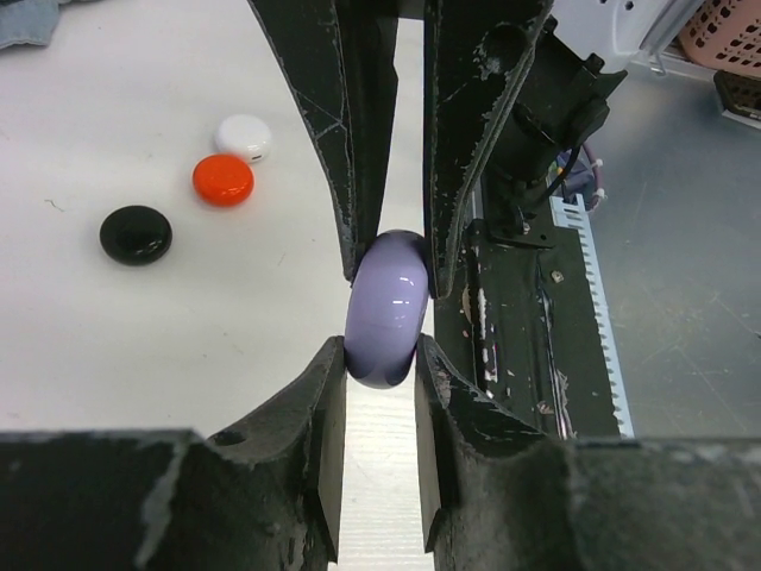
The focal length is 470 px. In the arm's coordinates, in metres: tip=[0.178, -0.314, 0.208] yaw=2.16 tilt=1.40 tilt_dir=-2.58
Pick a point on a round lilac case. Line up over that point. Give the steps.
Round lilac case: pixel (389, 290)
Going straight down, the gripper lands at: (380, 344)
Gap right in the picture ~ -0.003 m
Gap up in the picture ~ 0.002 m
Picture right, in the arm's axes = (cos(yaw), sin(yaw)) = (cos(2.16), sin(2.16)) = (-0.556, 0.831)
Picture up, in the arm's axes = (-sin(yaw), cos(yaw)) = (-0.831, -0.556)
Move = gap right * picture right + gap up * picture up = -0.003 * (-0.556, 0.831) + 0.002 * (-0.831, -0.556) = (0.000, -0.004) m
Target = tip + move = (0.178, -0.314) + (0.000, -0.004) = (0.178, -0.318) m
Length of the move = sqrt(0.000**2 + (-0.004)**2) = 0.004 m
Already lined up (within 0.02 m)? 0.004 < 0.02, so yes
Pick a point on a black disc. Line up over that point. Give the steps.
Black disc: pixel (136, 232)
Going straight down, the gripper lands at: (380, 344)
Gap right in the picture ~ -0.153 m
Gap up in the picture ~ 0.147 m
Picture right, in the arm's axes = (cos(yaw), sin(yaw)) = (cos(2.16), sin(2.16)) = (-0.556, 0.831)
Picture up, in the arm's axes = (-sin(yaw), cos(yaw)) = (-0.831, -0.556)
Move = gap right * picture right + gap up * picture up = -0.153 * (-0.556, 0.831) + 0.147 * (-0.831, -0.556) = (-0.037, -0.209) m
Target = tip + move = (0.178, -0.314) + (-0.037, -0.209) = (0.141, -0.523) m
Length of the move = sqrt((-0.037)**2 + (-0.209)**2) = 0.212 m
Already lined up (within 0.02 m)? 0.212 >= 0.02, so no
